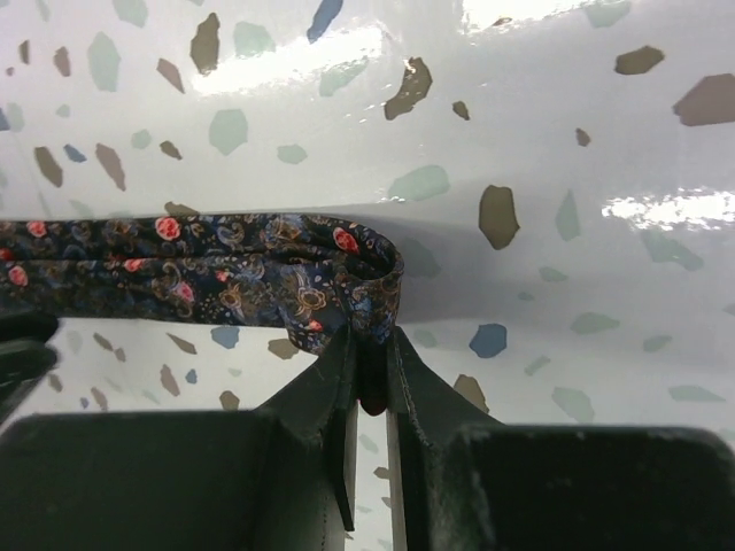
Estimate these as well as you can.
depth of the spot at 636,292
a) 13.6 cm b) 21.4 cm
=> a) 13.6 cm
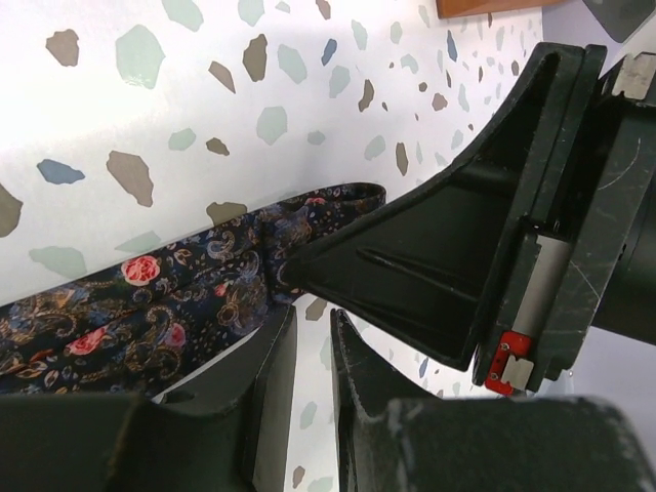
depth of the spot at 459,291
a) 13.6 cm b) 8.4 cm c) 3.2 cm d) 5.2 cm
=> a) 13.6 cm
